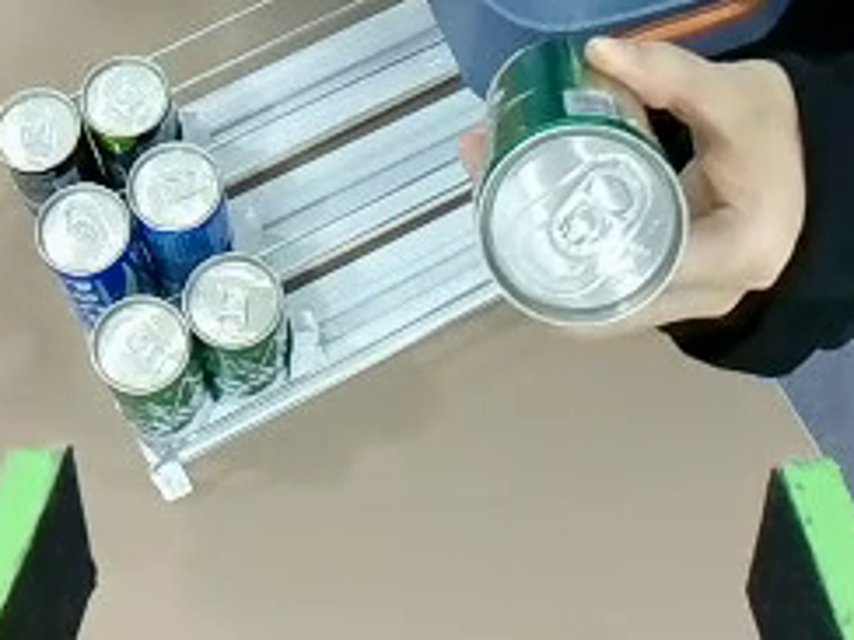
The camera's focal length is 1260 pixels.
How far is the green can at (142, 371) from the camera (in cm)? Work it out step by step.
Physical size ≈ 4.9 cm
Opposite edges: (109, 391), (190, 343)
Apparent size = sqrt((190 - 109)^2 + (391 - 343)^2) = 94 px
Distance = focal length * physical size / apparent size = 1260 * 4.9 / 94 = 65.7 cm
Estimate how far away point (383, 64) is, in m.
0.859
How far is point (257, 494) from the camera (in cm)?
73.5
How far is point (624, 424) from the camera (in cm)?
76.3
